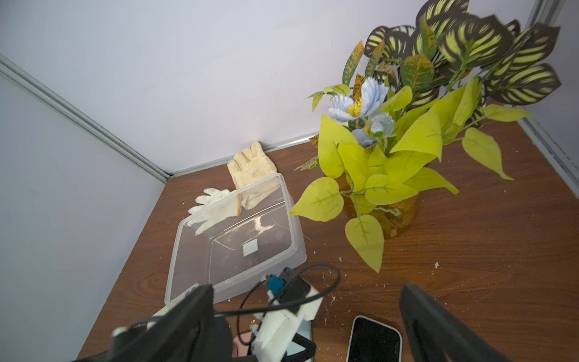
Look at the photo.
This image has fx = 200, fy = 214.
nearer the camera, the phone located at (373, 342) or pixel (150, 67) = The phone located at (373, 342).
distance from camera to the storage box located at (194, 251) = 52.5 centimeters.
pixel (52, 317) z distance from camera = 56.1 centimeters.
Euclidean distance the storage box located at (194, 251) to pixel (278, 34) = 52.0 centimeters.
pixel (107, 154) depth from viewpoint = 74.8 centimeters.
sensor-to-pixel (278, 34) distance = 43.4 centimeters.
farther from lens, pixel (274, 303) or pixel (312, 17) = Pixel (312, 17).
depth at pixel (338, 152) = 22.5 centimeters.
